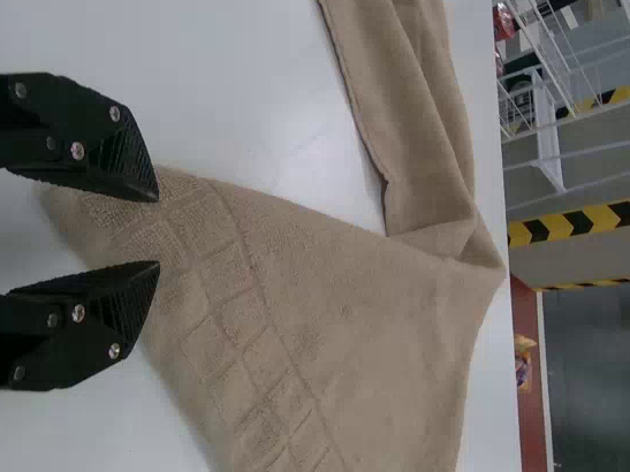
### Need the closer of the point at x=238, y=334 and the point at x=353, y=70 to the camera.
The point at x=238, y=334.

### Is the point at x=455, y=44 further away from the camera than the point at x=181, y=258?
Yes.

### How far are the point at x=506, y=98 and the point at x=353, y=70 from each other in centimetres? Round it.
Approximately 198 centimeters.

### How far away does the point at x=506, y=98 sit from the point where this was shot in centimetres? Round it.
Approximately 211 centimeters.

